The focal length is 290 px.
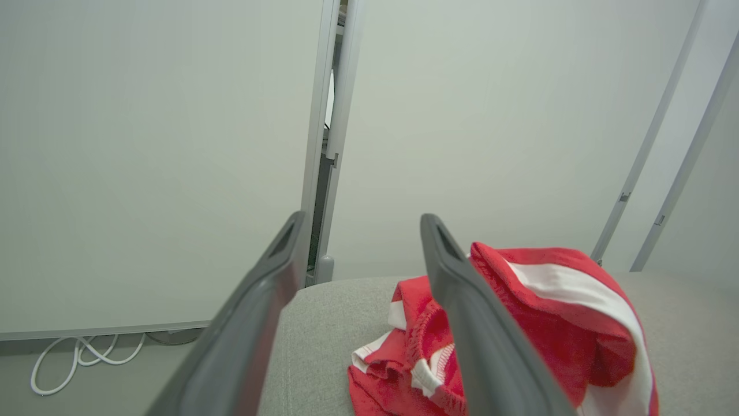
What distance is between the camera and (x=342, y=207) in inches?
26.75

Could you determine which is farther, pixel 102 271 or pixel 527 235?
pixel 527 235

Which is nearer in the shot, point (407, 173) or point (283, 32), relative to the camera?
point (283, 32)

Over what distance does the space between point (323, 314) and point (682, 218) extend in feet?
3.564

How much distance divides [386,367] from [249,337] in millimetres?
214

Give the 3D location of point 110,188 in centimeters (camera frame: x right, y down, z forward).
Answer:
(-46.6, -3.2, 49.9)

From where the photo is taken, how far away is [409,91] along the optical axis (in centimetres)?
62.0

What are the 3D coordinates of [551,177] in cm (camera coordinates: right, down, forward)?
(56.8, -9.0, 85.7)

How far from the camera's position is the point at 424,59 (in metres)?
0.601

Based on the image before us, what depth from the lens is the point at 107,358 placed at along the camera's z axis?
59.5cm

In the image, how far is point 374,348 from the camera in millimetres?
287

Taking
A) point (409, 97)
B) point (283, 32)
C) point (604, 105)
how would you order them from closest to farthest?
point (283, 32) → point (409, 97) → point (604, 105)

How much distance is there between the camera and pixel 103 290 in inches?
21.90

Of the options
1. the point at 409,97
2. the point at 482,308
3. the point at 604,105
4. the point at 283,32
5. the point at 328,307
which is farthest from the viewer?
the point at 604,105

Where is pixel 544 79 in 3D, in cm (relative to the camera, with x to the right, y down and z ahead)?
(45.7, -32.6, 71.0)

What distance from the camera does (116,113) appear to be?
1.519ft

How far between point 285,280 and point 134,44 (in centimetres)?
57.6

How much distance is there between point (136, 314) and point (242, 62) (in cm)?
57.3

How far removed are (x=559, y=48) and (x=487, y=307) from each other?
87.3cm

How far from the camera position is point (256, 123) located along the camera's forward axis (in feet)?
1.783

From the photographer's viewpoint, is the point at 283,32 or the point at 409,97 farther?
the point at 409,97

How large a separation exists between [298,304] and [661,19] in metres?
1.222

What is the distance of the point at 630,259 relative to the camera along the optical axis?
924 mm
